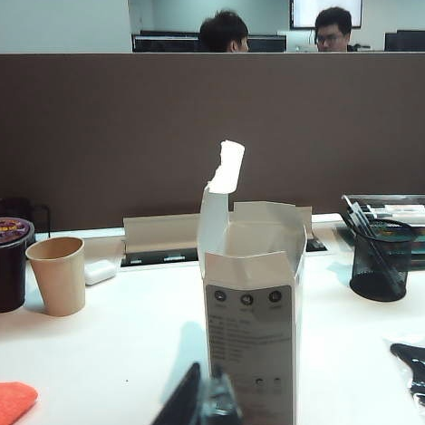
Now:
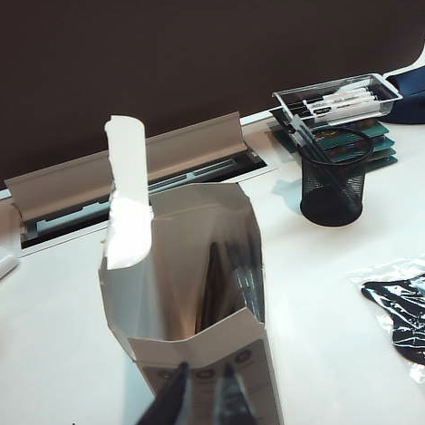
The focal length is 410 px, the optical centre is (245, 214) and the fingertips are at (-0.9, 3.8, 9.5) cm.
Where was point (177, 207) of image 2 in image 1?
[250, 217]
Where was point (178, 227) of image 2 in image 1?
[248, 234]
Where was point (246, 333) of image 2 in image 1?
[281, 275]
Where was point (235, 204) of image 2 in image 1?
[292, 225]
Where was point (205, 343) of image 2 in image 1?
[252, 268]
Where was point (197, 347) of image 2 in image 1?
[247, 269]
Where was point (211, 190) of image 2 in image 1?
[277, 210]
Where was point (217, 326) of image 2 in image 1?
[264, 257]
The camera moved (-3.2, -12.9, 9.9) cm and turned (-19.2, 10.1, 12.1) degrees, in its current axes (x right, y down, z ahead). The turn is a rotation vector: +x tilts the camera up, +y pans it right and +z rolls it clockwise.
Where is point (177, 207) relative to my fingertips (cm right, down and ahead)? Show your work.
Same point in image 1: (250, 217)
Lens distortion: small
Without the rotation = (250, 217) rotated by (19.2, -10.1, -12.1) degrees = (160, 81)
Disparity in y = 81 - 207 = -126 px
Pixels from centre = 81 - 214 = -133 px
Depth = (focal length * move down - pixels from centre * move ahead) / disparity = (410 * (-12.9) - (-133) * 9.9) / (-126) = (-5289 - (-1316.7)) / (-126) = -3972.3 / (-126) = 31.5 cm
Right of the camera = (x - centre x) * depth / focal length = (177 - 245) * 31.5 / 410 = -5.2 cm
Down from the camera = (y - centre y) * depth / focal length = (207 - 214) * 31.5 / 410 = -0.5 cm
From the fingertips = (right, down, depth) - fingertips = (-5.2, -0.5, 31.5) - (-0.9, 3.8, 9.5) = (-4.3, -4.3, 22.0) cm
Between the fingers? no
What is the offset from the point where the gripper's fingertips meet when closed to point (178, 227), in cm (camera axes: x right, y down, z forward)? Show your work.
Same point in image 1: (248, 234)
Lens distortion: small
Without the rotation = (248, 234) rotated by (19.2, -10.1, -12.1) degrees = (163, 100)
Disparity in y = 100 - 227 = -127 px
Pixels from centre = 100 - 214 = -114 px
Depth = (focal length * move down - pixels from centre * move ahead) / disparity = (410 * (-12.9) - (-114) * 9.9) / (-127) = (-5289 - (-1128.6)) / (-127) = -4160.4 / (-127) = 32.8 cm
Right of the camera = (x - centre x) * depth / focal length = (178 - 245) * 32.8 / 410 = -5.4 cm
Down from the camera = (y - centre y) * depth / focal length = (227 - 214) * 32.8 / 410 = 1.0 cm
From the fingertips = (right, down, depth) - fingertips = (-5.4, 1.0, 32.8) - (-0.9, 3.8, 9.5) = (-4.5, -2.8, 23.3) cm
Between the fingers? no
